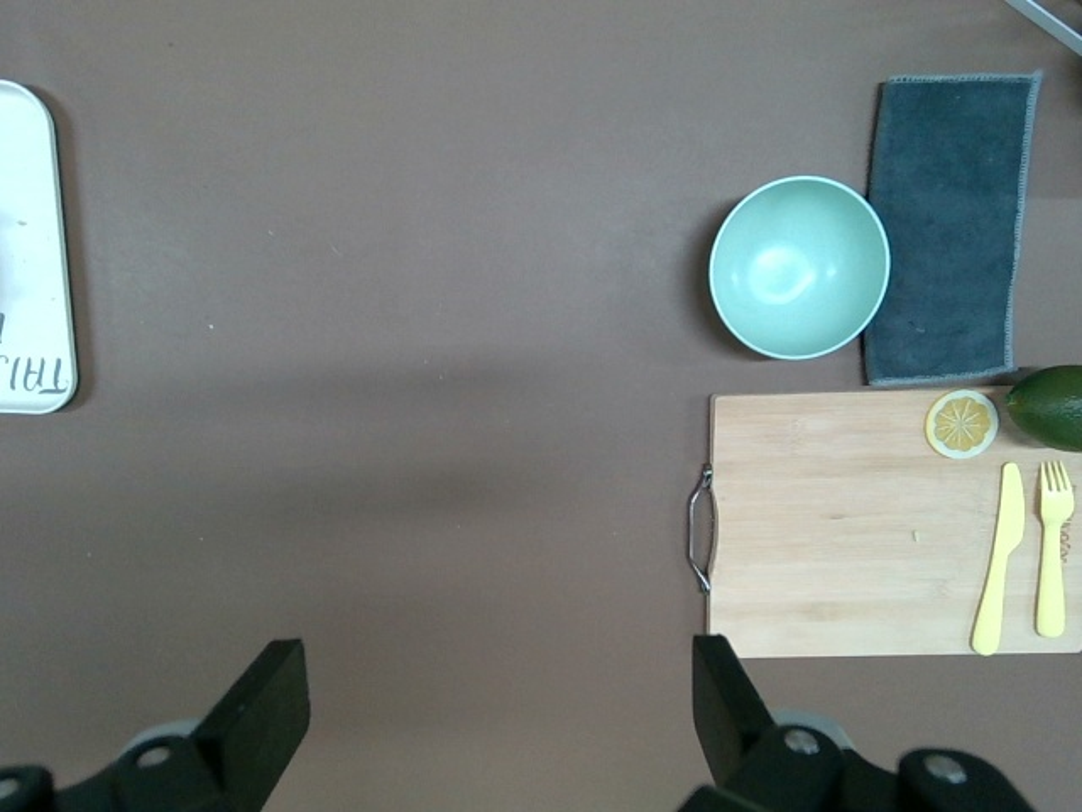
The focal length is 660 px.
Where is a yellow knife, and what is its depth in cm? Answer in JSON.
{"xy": [1011, 499], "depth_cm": 54.7}
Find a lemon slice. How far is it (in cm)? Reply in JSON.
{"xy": [964, 422], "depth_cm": 53.6}
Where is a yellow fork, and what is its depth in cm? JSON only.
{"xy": [1057, 498], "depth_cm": 54.1}
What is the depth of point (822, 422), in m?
0.541
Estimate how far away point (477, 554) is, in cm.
57.8
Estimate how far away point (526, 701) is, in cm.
60.1
